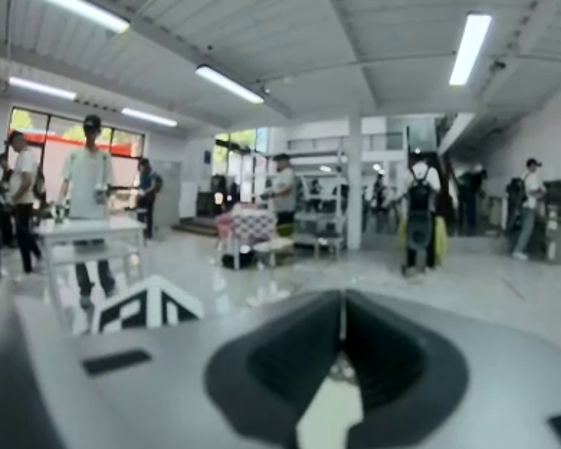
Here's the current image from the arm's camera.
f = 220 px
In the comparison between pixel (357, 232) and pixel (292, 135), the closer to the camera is pixel (357, 232).
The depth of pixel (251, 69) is 2.7 m.
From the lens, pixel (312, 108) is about 4.0 m away.
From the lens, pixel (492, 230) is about 3.0 m away.
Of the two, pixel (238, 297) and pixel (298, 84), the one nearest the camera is pixel (238, 297).
